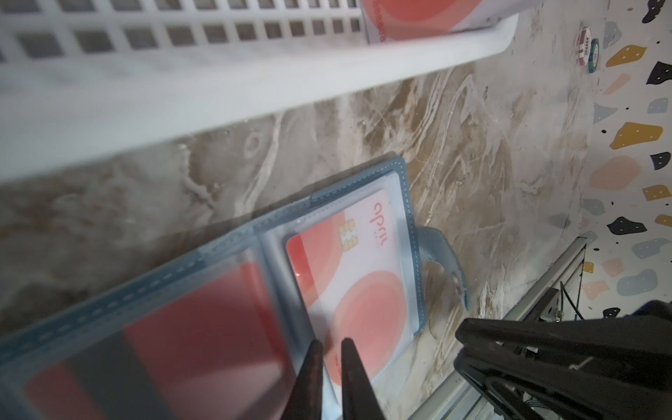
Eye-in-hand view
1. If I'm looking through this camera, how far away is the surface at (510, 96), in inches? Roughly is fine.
8 in or so.
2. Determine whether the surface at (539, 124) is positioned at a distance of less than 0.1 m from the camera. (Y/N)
N
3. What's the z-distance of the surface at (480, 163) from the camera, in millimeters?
Roughly 178 mm.
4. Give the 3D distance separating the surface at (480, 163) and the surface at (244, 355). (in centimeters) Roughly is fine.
Estimated: 19 cm.
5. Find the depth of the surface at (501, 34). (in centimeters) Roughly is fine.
Maybe 9 cm.
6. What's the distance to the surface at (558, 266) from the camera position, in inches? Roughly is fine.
Depth: 14 in.
